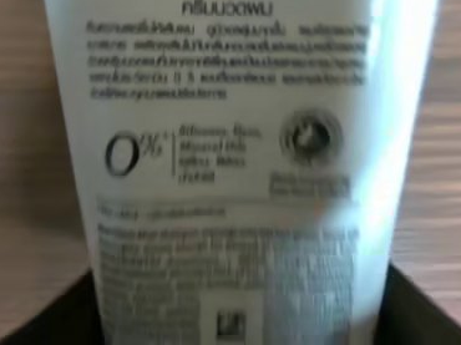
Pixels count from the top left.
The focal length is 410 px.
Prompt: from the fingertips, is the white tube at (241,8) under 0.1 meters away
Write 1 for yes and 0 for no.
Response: 1

